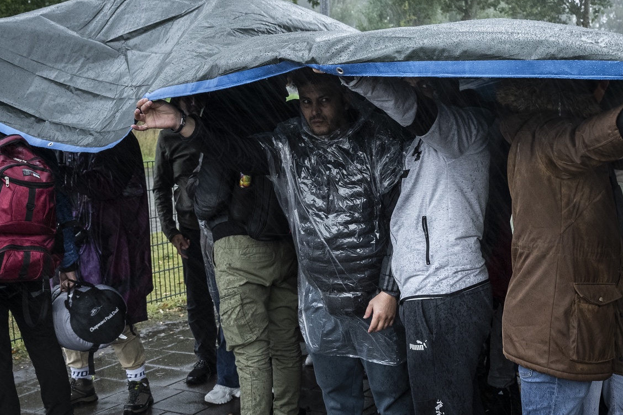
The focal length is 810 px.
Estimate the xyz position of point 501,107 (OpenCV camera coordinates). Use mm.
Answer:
(740, -389, 3128)

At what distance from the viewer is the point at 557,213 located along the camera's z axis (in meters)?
2.79

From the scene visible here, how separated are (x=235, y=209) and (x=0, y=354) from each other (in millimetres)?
1453

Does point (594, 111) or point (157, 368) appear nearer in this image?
point (594, 111)

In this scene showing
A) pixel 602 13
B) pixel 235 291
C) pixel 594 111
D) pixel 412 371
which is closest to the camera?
pixel 594 111

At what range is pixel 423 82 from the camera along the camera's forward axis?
331 cm

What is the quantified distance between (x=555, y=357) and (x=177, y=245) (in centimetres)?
314

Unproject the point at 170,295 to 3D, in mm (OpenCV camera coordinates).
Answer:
(-1448, 948, 8915)

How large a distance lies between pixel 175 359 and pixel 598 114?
15.2 feet

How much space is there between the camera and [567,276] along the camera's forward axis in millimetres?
2754

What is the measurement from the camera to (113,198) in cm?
492

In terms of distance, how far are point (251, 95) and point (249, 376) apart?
4.65 feet

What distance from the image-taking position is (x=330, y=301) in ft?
12.0

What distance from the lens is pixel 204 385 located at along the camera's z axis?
228 inches

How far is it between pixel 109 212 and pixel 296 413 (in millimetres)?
1570

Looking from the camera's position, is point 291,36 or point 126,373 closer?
point 291,36

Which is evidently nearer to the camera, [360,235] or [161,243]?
[360,235]

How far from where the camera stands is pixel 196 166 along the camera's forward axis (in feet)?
16.5

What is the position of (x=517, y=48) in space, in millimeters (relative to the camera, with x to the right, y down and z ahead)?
(679, -522, 2651)

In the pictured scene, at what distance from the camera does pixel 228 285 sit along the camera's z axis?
4.06 m

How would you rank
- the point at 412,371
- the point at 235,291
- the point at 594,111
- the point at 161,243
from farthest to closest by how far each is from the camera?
1. the point at 161,243
2. the point at 235,291
3. the point at 412,371
4. the point at 594,111

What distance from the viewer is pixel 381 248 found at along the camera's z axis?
140 inches

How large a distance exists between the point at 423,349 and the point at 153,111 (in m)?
1.63
